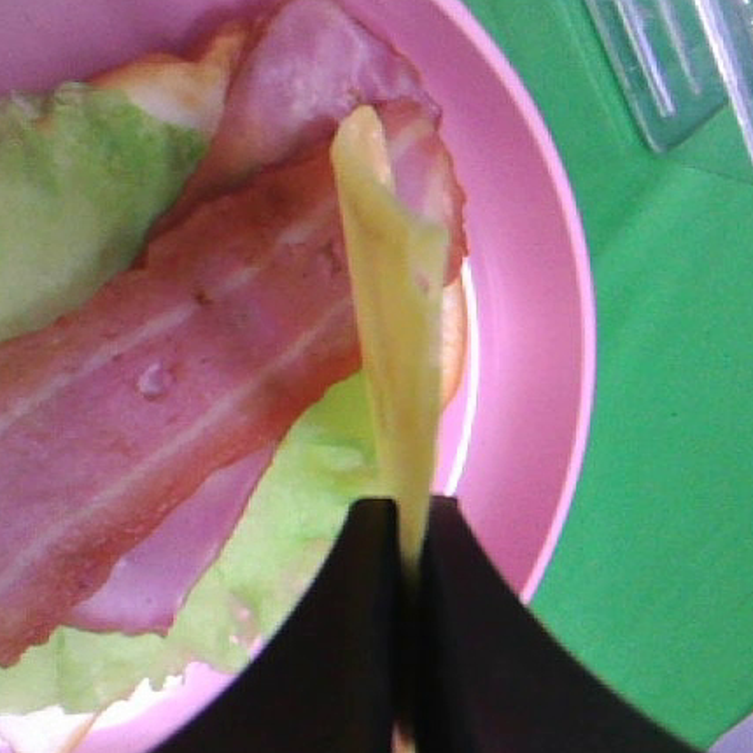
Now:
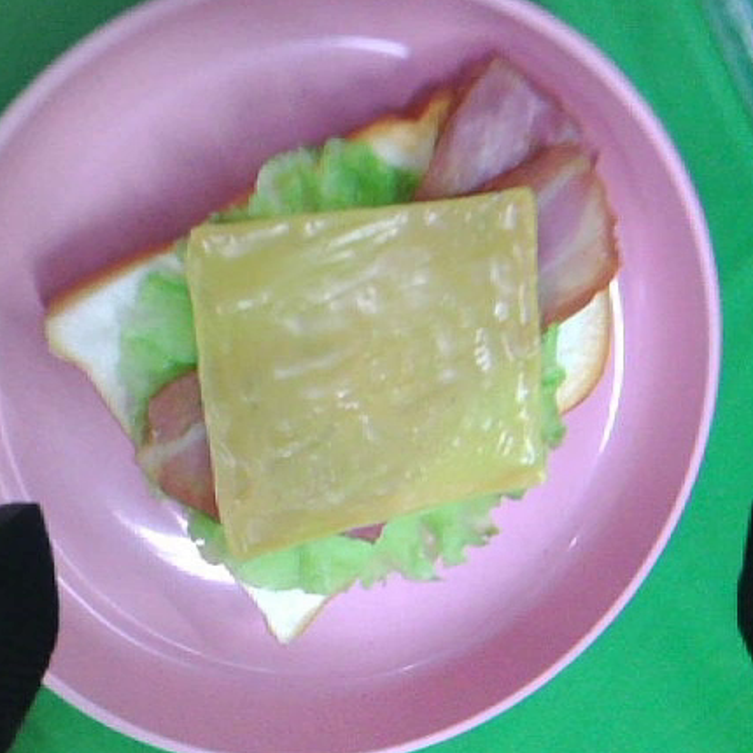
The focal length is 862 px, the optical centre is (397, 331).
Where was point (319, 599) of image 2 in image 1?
[89, 715]
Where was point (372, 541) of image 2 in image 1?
[162, 633]
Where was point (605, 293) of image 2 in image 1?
[457, 290]
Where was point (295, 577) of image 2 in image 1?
[51, 692]
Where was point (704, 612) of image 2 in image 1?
[572, 641]
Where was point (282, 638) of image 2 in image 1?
out of view
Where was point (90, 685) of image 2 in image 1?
out of view
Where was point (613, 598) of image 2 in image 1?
hidden
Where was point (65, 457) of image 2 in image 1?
out of view
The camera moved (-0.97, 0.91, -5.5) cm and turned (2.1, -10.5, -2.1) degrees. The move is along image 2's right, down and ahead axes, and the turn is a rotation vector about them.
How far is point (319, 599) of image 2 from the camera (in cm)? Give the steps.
Same point in image 1: (89, 715)
Lens distortion: small
Corrected for the turn = (89, 715) rotated by (-2.1, 10.5, 2.1) degrees = (241, 725)
Shift in y = 725 - 599 = 126 px
Pixels from centre = 725 - 331 = 394 px
Depth = (focal length · move down - pixels from centre · move ahead) / shift = (862 · 0.91 - 394 · (-5.5)) / 126 = (784.42 - (-2167)) / 126 = 2951.42 / 126 = 23.4 cm
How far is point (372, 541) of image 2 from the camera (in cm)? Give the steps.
Same point in image 1: (162, 633)
Lens distortion: small
Corrected for the turn = (162, 633) rotated by (-2.1, 10.5, 2.1) degrees = (312, 652)
Shift in y = 652 - 541 = 111 px
Pixels from centre = 652 - 331 = 321 px
Depth = (focal length · move down - pixels from centre · move ahead) / shift = (862 · 0.91 - 321 · (-5.5)) / 111 = (784.42 - (-1765.5)) / 111 = 2549.92 / 111 = 23.0 cm
